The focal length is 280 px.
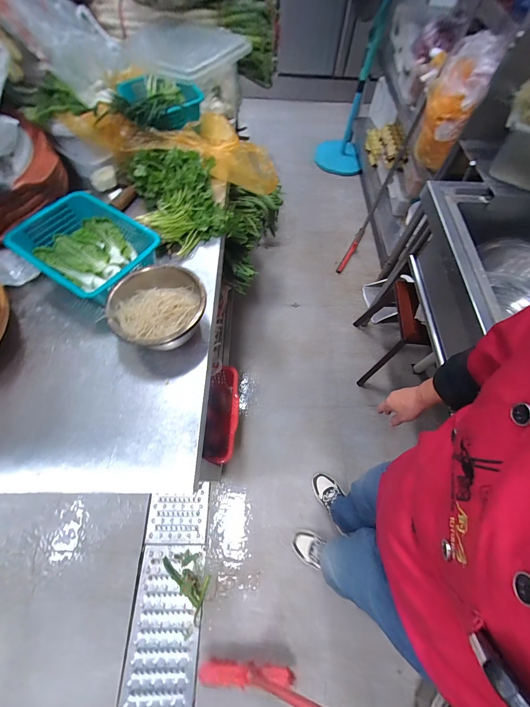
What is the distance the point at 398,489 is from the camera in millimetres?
413

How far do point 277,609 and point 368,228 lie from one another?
2.08 meters

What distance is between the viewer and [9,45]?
63.2 centimetres

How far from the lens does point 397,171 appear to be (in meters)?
1.85

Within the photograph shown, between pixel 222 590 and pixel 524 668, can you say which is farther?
pixel 222 590

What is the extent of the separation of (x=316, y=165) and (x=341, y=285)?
122.4cm

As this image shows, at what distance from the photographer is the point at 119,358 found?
60.4 centimetres

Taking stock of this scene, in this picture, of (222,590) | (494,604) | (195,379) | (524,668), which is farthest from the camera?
(222,590)

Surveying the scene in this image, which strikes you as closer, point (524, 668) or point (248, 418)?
point (524, 668)

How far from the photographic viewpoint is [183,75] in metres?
0.82

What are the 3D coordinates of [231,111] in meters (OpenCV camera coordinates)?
(-0.116, -0.847, 0.981)

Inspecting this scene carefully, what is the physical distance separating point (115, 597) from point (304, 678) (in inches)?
29.16

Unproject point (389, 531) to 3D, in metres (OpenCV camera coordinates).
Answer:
(0.177, 0.252, 0.397)

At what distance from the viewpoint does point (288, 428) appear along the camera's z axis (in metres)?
1.36

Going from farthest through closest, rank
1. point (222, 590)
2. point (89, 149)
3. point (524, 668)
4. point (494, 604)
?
point (222, 590) > point (89, 149) > point (494, 604) > point (524, 668)

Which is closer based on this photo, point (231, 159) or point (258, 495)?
point (231, 159)

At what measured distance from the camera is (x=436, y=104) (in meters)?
1.10

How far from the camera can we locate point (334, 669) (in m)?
0.99

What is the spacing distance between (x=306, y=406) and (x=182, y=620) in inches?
38.19

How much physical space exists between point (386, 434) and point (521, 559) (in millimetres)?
1271

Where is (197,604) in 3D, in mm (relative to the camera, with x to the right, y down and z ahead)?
(-255, 954, 1062)

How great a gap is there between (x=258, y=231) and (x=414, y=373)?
1.10m

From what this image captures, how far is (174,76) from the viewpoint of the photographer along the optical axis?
836 millimetres
